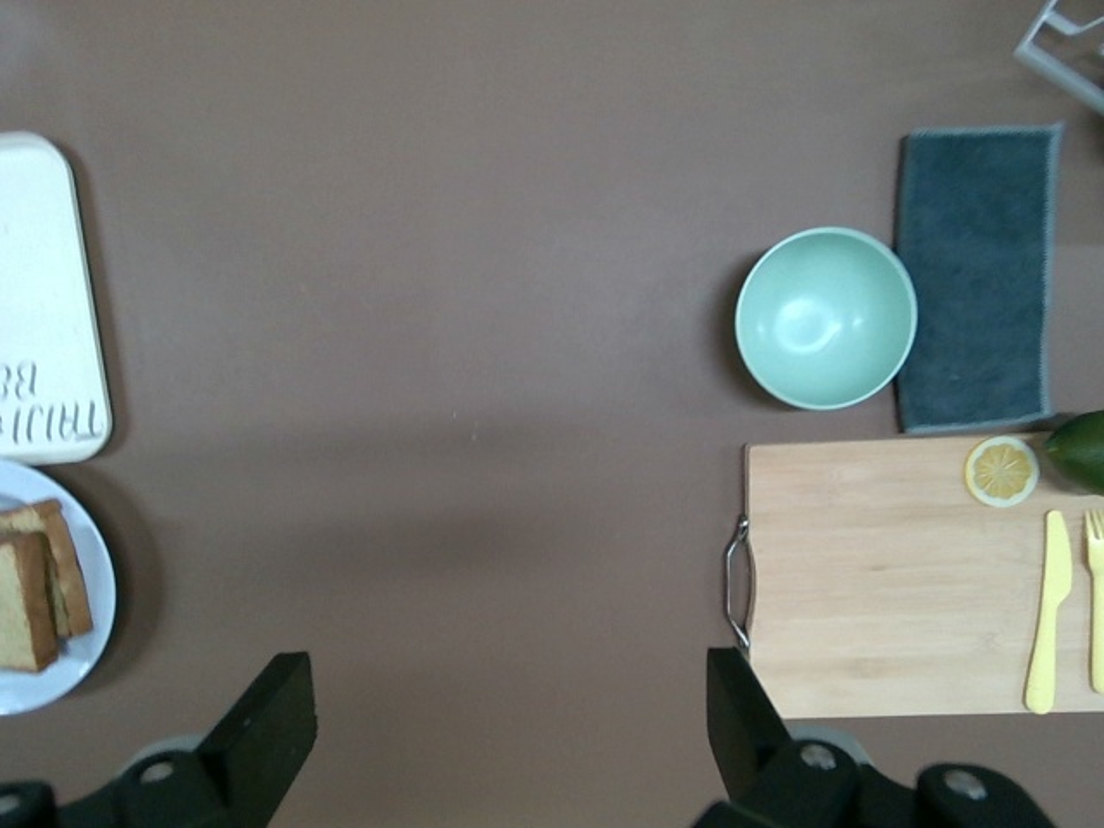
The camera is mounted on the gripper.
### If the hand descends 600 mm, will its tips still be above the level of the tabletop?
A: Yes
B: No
B

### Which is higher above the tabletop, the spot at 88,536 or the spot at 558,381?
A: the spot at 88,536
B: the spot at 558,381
A

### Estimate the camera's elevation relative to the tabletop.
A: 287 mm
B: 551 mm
B

